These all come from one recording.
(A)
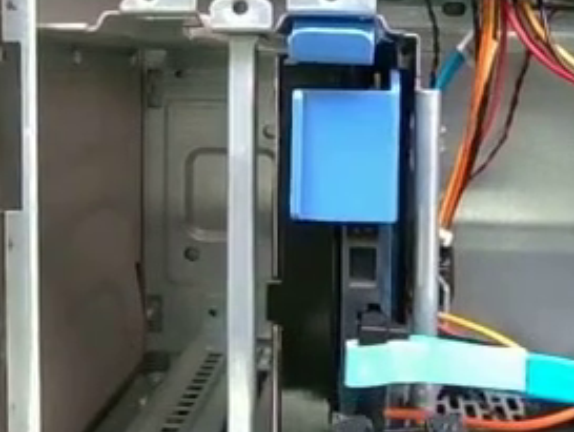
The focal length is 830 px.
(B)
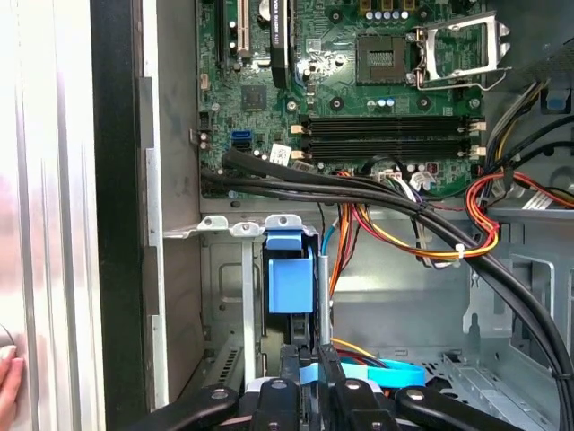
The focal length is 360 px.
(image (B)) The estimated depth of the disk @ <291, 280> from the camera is 172 millimeters.
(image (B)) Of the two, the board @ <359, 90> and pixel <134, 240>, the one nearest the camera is pixel <134, 240>.
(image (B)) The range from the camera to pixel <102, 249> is 155 millimeters.
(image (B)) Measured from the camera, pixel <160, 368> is 164 millimeters away.
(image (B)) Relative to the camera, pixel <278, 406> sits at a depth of 97 millimeters.
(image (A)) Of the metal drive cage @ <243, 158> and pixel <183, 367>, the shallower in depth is the metal drive cage @ <243, 158>.
